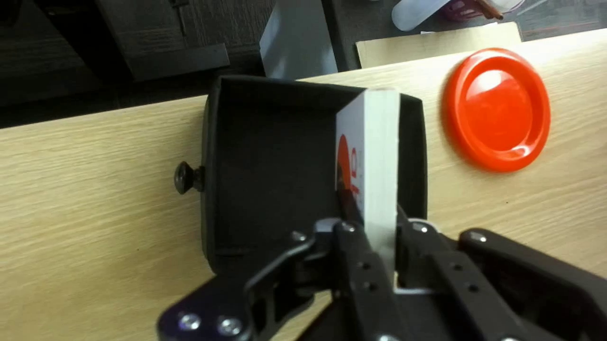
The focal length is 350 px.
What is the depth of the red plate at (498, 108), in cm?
37.5
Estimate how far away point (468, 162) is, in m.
0.364
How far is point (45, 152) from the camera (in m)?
0.252
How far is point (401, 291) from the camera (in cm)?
9.8
